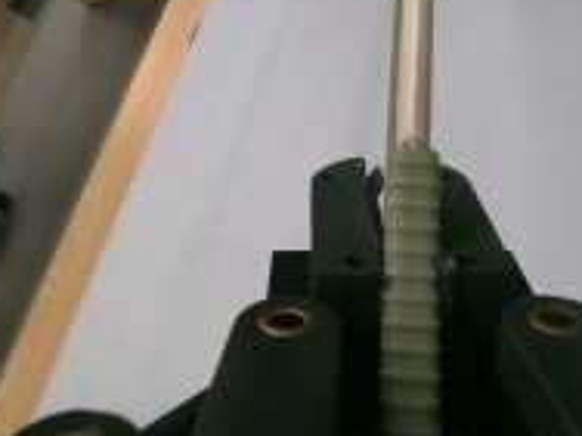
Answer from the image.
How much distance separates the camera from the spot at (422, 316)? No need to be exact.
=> 83 millimetres
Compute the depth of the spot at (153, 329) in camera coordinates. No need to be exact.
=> 433 millimetres
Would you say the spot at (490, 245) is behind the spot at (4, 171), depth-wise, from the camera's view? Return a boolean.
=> False
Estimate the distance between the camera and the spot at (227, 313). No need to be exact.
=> 399 millimetres
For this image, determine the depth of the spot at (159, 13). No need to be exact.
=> 1796 millimetres
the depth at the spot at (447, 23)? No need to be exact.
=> 379 millimetres
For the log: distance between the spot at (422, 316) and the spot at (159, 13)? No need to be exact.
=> 1841 millimetres
